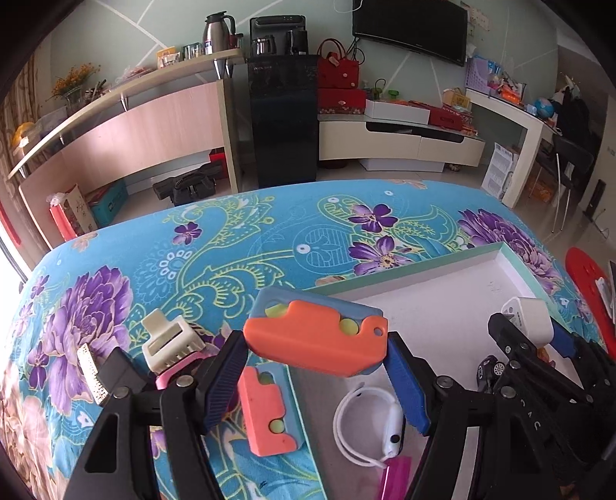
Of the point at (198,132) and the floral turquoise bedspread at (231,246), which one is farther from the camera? the point at (198,132)
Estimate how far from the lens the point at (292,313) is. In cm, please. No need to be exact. 11 centimetres
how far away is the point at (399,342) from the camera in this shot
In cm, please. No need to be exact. 10 centimetres
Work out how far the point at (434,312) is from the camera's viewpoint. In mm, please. 206 millimetres
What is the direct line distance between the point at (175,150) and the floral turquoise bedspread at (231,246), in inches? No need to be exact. 49 inches
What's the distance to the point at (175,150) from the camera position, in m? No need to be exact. 1.06 metres
